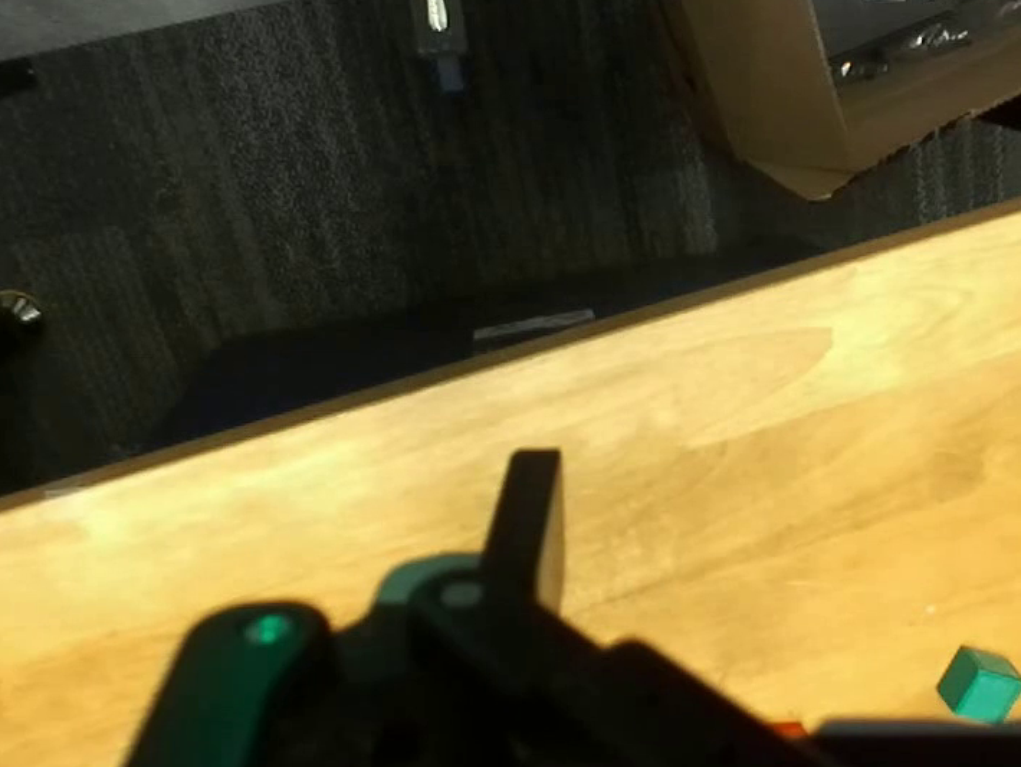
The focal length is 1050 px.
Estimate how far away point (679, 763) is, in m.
0.083
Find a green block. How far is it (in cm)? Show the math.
Pixel: (981, 684)
Edges: (947, 666), (1014, 707)
Size in the image = sqrt((1014 - 947)^2 + (707 - 666)^2) = 79 px
Physical size: about 4.8 cm
Depth = focal length * physical size / size in the image = 1050 * 4.8 / 79 = 63.8 cm
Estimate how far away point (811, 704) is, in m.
0.614
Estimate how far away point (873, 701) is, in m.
0.623
